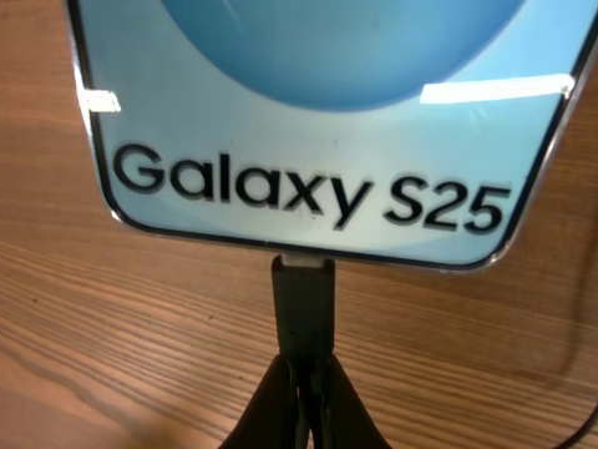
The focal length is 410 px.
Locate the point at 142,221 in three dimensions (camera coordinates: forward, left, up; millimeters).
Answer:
(66, 25, 0)

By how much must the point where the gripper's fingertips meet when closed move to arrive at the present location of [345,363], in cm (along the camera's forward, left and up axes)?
(19.9, -3.3, -6.7)

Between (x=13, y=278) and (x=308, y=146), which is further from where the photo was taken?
(x=13, y=278)

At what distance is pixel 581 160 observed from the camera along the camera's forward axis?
0.782 ft

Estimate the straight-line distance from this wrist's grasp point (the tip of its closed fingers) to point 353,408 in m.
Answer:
0.031

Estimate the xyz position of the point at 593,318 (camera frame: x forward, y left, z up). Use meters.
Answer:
(0.240, -0.179, -0.057)

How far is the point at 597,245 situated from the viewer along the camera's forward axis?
0.779 ft

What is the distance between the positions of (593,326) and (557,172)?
0.096m

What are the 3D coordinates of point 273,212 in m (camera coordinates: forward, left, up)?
(0.063, 0.004, 0.002)

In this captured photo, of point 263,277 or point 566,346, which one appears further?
point 263,277

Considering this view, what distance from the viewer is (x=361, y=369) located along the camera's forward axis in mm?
290

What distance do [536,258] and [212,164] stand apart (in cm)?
25.0

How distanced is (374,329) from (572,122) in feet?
0.597

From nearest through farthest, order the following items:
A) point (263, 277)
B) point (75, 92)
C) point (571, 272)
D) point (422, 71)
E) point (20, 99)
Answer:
point (422, 71), point (571, 272), point (263, 277), point (75, 92), point (20, 99)

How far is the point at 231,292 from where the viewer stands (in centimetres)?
32.3

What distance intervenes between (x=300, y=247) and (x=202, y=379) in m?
0.310

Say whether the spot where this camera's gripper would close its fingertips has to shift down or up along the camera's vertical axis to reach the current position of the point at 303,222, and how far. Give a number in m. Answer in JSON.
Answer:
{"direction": "up", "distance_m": 0.035}

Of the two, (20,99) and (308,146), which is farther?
(20,99)

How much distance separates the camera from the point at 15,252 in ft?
1.322

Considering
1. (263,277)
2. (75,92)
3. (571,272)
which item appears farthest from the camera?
(75,92)

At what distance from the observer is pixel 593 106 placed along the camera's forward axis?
0.235m

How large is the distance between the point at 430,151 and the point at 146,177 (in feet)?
0.140

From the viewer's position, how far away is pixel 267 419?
0.205ft

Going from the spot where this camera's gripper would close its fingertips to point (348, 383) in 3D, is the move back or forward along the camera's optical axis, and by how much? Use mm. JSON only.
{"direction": "back", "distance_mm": 19}

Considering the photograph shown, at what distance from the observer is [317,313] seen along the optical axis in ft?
0.260

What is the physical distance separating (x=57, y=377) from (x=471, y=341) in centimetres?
37.8

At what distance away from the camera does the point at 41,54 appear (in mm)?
381
